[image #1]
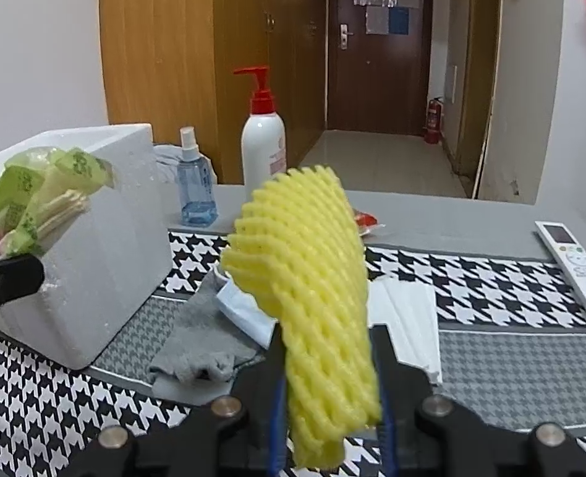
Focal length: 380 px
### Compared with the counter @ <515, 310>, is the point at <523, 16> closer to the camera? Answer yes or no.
No

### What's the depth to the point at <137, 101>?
1.53 metres

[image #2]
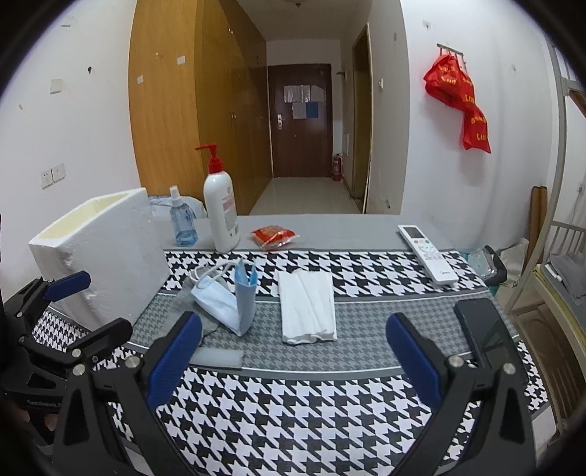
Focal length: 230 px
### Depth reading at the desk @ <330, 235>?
0.46 metres

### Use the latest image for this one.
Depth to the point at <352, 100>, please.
2.33 metres

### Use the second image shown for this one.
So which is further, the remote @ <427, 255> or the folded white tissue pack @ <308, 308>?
The remote

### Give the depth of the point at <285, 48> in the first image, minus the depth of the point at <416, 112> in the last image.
1.30 metres

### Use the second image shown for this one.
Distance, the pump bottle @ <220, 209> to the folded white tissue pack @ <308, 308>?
0.23 metres

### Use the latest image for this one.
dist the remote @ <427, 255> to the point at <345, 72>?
3.39 metres

